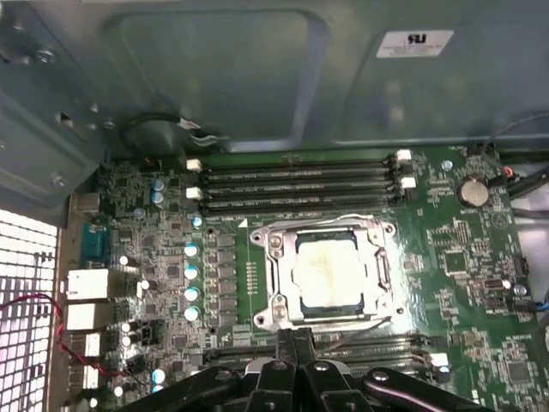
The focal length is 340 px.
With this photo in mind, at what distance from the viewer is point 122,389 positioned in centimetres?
20.5

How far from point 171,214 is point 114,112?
0.261 ft

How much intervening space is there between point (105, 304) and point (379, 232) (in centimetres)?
18.7

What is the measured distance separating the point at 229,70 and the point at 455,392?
242 mm

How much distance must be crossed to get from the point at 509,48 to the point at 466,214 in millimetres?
125

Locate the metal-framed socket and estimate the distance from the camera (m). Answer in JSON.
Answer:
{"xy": [279, 296], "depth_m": 0.227}

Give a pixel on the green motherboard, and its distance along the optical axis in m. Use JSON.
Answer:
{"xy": [463, 257], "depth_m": 0.242}

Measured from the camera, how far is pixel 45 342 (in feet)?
0.599

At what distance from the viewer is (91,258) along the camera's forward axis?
22.4 centimetres

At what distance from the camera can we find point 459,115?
22.0 cm

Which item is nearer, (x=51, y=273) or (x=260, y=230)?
(x=51, y=273)

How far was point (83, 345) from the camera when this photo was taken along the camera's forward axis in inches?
8.08

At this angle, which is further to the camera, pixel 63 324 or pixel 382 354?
pixel 382 354

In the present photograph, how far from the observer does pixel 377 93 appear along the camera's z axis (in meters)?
0.191

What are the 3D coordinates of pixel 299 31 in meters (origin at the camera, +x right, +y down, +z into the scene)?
(0.011, -0.075, 0.142)

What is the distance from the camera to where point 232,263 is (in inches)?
9.17

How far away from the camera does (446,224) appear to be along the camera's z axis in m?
0.247

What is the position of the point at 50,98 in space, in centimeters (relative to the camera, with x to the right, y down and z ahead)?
(-10.0, -5.1, 15.1)

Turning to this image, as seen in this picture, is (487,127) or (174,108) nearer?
(174,108)
